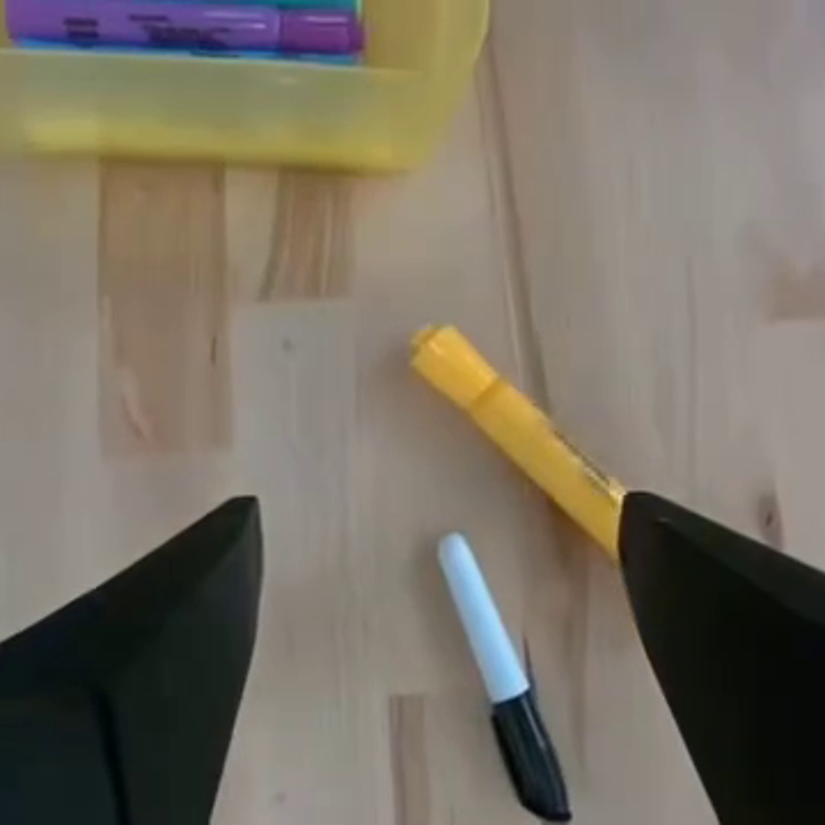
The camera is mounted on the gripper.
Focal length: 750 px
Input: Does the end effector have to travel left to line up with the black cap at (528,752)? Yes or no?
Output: No.
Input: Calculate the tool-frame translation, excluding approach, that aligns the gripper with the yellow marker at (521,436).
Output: You'd move 3.1 centimeters to the right and 3.4 centimeters down.
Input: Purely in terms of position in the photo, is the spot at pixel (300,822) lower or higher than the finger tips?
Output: In the photo, the spot at pixel (300,822) appears lower than the finger tips.
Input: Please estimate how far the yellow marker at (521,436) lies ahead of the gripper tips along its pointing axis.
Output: It's 11.9 centimeters.
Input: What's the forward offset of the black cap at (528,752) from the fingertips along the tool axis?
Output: It's 6.9 centimeters.
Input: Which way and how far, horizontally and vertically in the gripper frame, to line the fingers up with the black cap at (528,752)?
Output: Aligning the claw with the black cap at (528,752) in the end effector's frame takes 3.0 centimeters to the right and 11.2 centimeters down.
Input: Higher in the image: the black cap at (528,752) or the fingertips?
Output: In the image, the fingertips appear higher than the black cap at (528,752).
